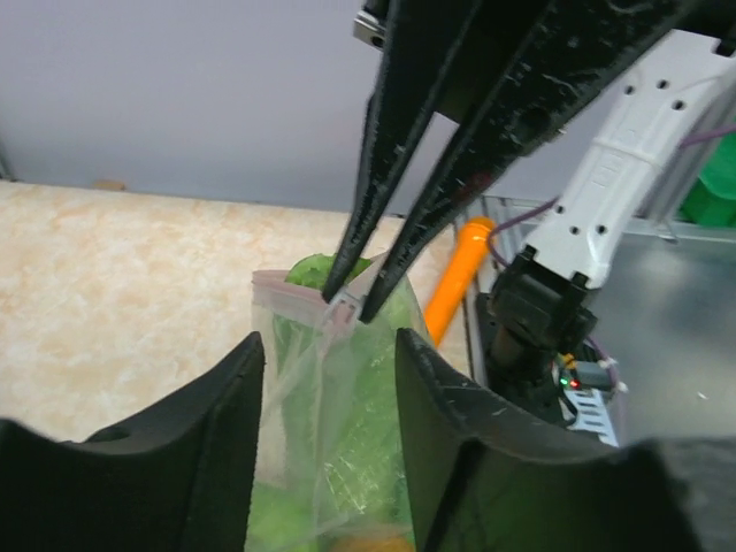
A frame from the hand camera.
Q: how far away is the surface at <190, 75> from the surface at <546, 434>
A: about 0.716 metres
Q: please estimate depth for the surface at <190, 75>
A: about 0.667 metres
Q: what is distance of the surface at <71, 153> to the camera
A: about 0.755 metres
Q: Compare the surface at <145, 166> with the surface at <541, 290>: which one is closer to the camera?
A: the surface at <541, 290>
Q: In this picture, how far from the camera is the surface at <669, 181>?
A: about 0.725 metres
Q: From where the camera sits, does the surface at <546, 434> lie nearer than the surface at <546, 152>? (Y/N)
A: Y
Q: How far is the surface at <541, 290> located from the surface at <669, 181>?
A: about 0.428 metres
